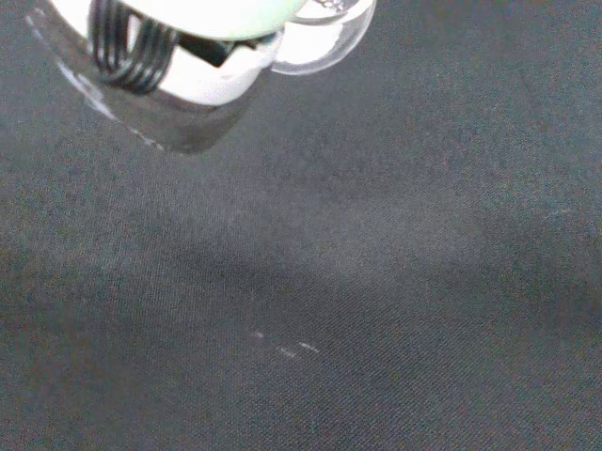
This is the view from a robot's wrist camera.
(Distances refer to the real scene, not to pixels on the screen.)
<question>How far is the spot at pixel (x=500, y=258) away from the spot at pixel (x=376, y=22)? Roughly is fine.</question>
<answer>It comes to 12 cm.</answer>
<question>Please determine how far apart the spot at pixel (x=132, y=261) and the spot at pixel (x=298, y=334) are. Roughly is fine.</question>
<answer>My estimate is 5 cm.</answer>
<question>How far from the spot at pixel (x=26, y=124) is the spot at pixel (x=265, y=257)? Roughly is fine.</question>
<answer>Estimated: 9 cm.</answer>
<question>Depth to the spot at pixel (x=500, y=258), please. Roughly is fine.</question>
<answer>About 19 cm from the camera.</answer>
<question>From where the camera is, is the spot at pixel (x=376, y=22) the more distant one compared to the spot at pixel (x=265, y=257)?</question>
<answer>yes</answer>
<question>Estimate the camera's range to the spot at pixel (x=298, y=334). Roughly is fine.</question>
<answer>16 cm, roughly.</answer>
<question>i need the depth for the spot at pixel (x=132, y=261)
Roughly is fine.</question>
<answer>About 17 cm.</answer>
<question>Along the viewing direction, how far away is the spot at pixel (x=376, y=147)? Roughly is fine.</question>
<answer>Depth: 21 cm.</answer>
